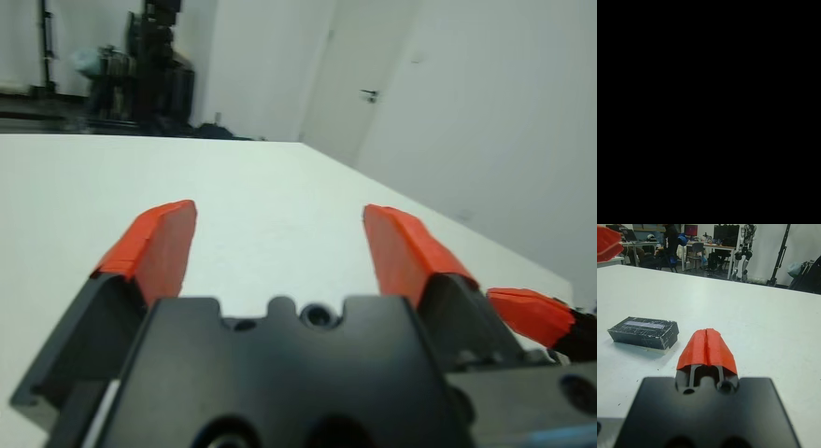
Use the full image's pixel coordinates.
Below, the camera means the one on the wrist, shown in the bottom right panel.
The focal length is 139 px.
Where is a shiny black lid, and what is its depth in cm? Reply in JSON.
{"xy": [644, 327], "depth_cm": 25.2}
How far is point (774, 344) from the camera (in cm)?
28.0
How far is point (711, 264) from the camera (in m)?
3.610
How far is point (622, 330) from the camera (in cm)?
24.6
